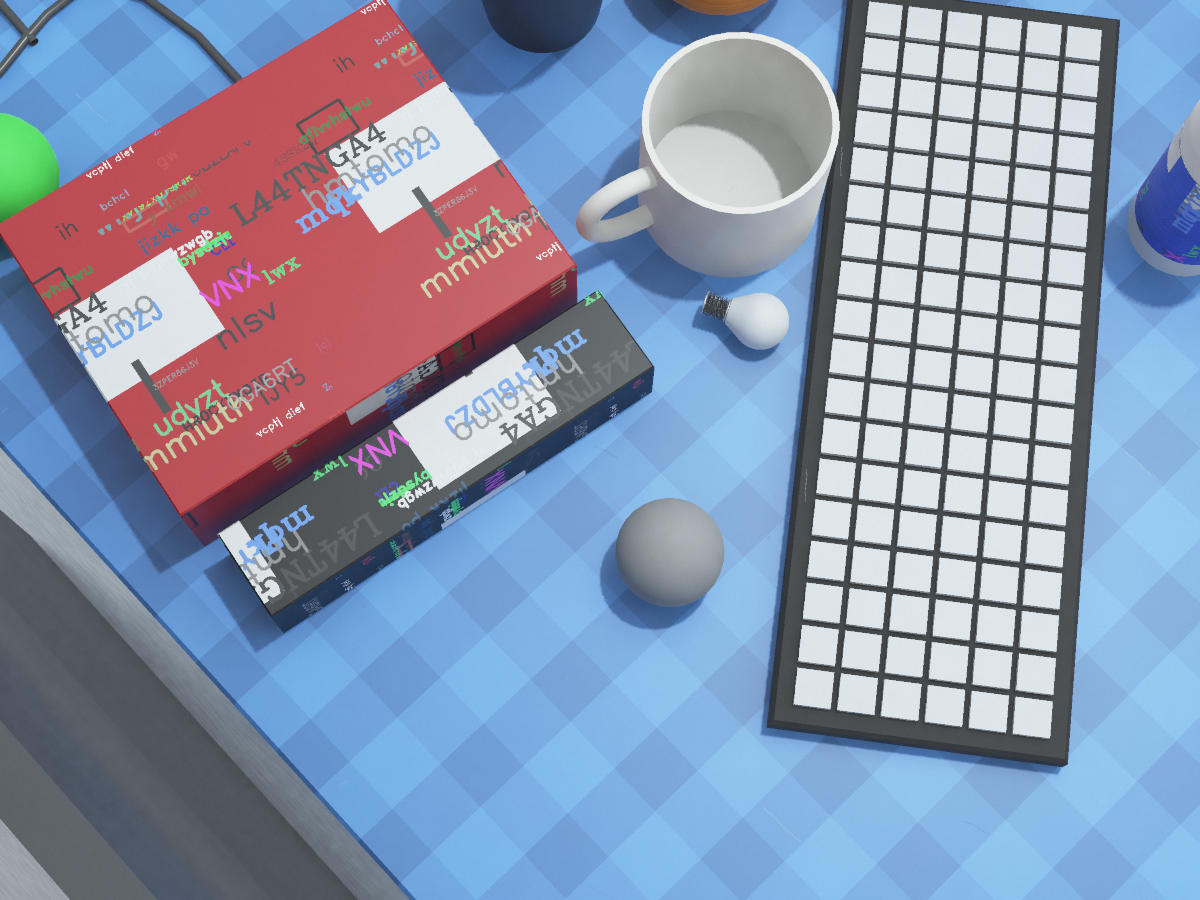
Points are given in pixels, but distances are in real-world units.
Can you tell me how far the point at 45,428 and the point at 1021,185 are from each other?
46.3 cm

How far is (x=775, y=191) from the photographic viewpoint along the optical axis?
3.120ft

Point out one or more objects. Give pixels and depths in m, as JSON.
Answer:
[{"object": "ball", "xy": [669, 552], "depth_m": 0.860}, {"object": "box", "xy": [291, 266], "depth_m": 0.881}]

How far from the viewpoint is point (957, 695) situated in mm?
875

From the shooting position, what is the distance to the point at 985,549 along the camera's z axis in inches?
35.12

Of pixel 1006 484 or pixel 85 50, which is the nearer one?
pixel 1006 484

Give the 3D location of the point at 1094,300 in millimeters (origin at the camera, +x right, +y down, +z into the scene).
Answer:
(227, -69, 927)

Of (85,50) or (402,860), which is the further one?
(85,50)

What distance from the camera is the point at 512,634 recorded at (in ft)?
2.945

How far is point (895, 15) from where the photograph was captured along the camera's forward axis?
0.962 meters

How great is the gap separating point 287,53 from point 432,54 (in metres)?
0.089

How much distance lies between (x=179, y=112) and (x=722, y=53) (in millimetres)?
263

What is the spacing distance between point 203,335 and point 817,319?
10.85 inches

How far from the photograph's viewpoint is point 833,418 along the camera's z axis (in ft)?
2.989

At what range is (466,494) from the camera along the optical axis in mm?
883

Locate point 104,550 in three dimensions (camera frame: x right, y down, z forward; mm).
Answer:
(-222, 45, 906)

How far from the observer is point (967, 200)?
3.083 ft
